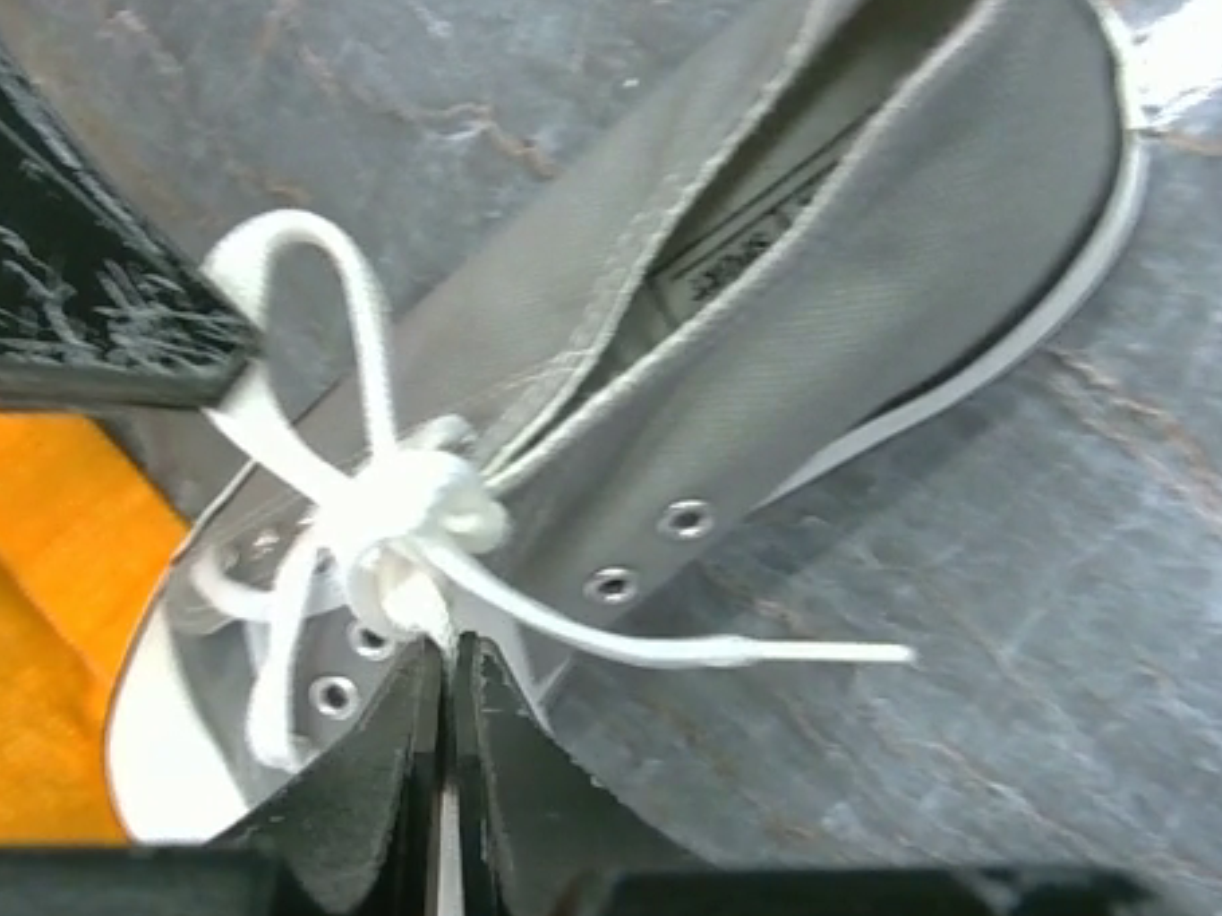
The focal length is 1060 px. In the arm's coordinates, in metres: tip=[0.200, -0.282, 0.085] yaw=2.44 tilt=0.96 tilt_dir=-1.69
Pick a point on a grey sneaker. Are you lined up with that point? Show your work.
Grey sneaker: pixel (874, 192)
Where the gripper would land, going straight down: (572, 624)
Offset right in the image ≈ 0.052 m
Offset up in the image ≈ 0.061 m
Image right, in the arm's axes = (cos(yaw), sin(yaw)) = (cos(2.44), sin(2.44)) = (-0.764, 0.645)
Image up, in the arm's axes = (-sin(yaw), cos(yaw)) = (-0.645, -0.764)
Move = offset right × image right + offset up × image up = 0.052 × (-0.764, 0.645) + 0.061 × (-0.645, -0.764) = (-0.079, -0.013) m
Target = tip + move = (0.200, -0.282) + (-0.079, -0.013) = (0.121, -0.295) m
Length of the move = √((-0.079)² + (-0.013)²) = 0.080 m
Lined up (within 0.02 m)? 0.080 ≥ 0.02, so no
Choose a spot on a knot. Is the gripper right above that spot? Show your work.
Knot: pixel (414, 498)
Where the gripper would land, going straight down: (572, 624)
Offset right in the image ≈ -0.001 m
Offset up in the image ≈ 0.024 m
Image right, in the arm's axes = (cos(yaw), sin(yaw)) = (cos(2.44), sin(2.44)) = (-0.764, 0.645)
Image up, in the arm's axes = (-sin(yaw), cos(yaw)) = (-0.645, -0.764)
Move = offset right × image right + offset up × image up = -0.001 × (-0.764, 0.645) + 0.024 × (-0.645, -0.764) = (-0.015, -0.019) m
Target = tip + move = (0.200, -0.282) + (-0.015, -0.019) = (0.185, -0.301) m
Length of the move = √((-0.015)² + (-0.019)²) = 0.024 m
Lined up (within 0.02 m)? 0.024 ≥ 0.02, so no
